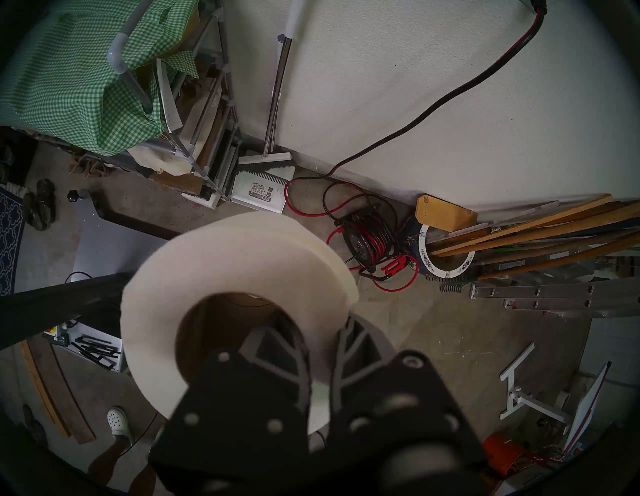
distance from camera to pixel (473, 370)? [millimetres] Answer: around 1569mm
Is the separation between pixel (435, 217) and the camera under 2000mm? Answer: yes
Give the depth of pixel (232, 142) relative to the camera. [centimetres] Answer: around 101.3cm
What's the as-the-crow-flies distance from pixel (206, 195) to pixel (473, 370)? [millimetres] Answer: around 2044mm
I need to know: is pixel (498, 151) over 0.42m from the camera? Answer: yes
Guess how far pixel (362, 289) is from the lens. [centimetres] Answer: around 138.7cm
